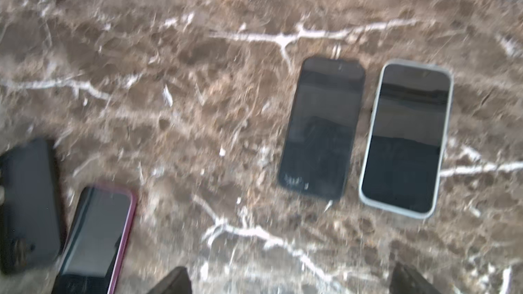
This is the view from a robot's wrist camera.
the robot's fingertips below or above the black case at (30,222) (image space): Below
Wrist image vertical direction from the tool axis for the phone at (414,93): Up
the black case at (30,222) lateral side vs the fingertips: Left
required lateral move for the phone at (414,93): Right
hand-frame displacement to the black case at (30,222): Left by 0.321 meters, then down by 0.121 meters, then forward by 0.157 meters
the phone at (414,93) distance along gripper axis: 0.183 meters
